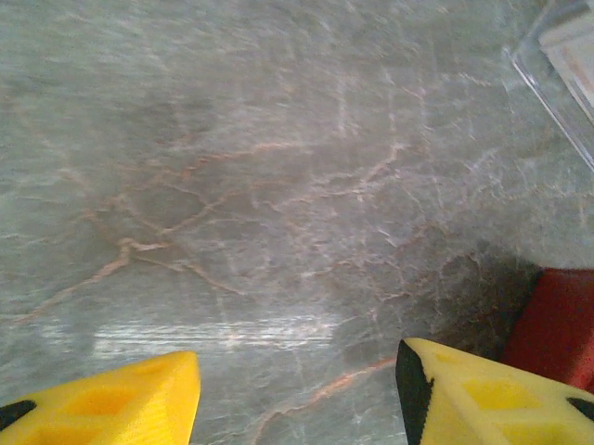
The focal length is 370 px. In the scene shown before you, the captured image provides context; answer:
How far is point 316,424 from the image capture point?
166mm

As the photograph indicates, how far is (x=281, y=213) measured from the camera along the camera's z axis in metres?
0.14

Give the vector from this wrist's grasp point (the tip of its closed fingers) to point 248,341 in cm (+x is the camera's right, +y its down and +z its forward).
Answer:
(-1.9, 1.2, 5.2)

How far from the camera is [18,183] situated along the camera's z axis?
108 mm

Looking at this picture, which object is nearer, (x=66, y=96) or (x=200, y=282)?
(x=66, y=96)

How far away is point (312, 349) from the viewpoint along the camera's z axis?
0.511 ft

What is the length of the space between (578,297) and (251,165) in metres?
0.15

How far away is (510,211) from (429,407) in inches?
5.25

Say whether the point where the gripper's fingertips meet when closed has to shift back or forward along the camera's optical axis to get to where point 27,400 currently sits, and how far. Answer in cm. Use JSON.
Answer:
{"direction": "back", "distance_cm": 2.9}

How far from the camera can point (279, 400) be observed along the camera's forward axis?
6.17 inches

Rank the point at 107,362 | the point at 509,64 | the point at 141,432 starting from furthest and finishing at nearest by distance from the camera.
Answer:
1. the point at 509,64
2. the point at 107,362
3. the point at 141,432

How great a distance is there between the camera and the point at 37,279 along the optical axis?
4.57 inches

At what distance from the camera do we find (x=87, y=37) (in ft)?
0.35

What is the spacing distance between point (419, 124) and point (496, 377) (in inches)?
4.09

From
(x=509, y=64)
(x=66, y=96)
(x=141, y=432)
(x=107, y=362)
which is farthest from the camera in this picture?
(x=509, y=64)

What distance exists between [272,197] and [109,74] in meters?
0.07

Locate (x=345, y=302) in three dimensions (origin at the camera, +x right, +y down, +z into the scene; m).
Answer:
(0.023, 0.034, 0.155)

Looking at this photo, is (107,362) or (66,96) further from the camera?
(107,362)

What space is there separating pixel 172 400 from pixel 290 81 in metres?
0.10

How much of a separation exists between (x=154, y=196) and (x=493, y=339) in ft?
0.59

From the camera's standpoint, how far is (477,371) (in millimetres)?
72

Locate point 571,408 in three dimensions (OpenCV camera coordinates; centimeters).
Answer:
(4.5, 3.0, 5.9)

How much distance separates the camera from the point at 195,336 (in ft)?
0.45

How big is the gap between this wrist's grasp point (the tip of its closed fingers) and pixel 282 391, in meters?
0.07

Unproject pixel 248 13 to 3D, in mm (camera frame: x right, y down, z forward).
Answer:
(-14, -68, 117)

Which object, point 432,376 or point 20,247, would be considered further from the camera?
point 20,247

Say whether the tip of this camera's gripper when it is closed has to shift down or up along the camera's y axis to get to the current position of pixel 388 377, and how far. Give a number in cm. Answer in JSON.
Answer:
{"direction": "down", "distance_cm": 3.9}
